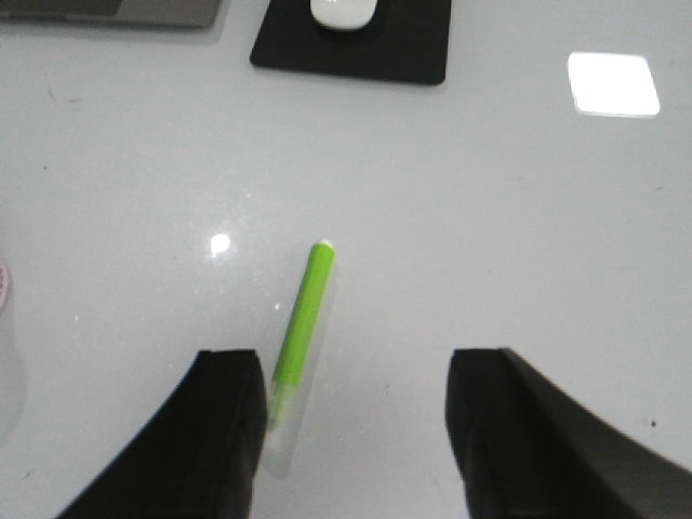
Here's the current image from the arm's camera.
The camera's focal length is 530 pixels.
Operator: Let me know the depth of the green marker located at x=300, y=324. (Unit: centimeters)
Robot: ~31.9 cm.
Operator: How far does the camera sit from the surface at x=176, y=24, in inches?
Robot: ~18.2 in.
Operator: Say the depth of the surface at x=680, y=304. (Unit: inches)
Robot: ~13.4 in.
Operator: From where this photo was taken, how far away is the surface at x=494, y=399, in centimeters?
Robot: ~9.4 cm.
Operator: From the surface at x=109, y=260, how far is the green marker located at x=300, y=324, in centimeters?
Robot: ~13.9 cm.
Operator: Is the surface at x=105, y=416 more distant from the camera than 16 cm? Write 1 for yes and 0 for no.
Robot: 1
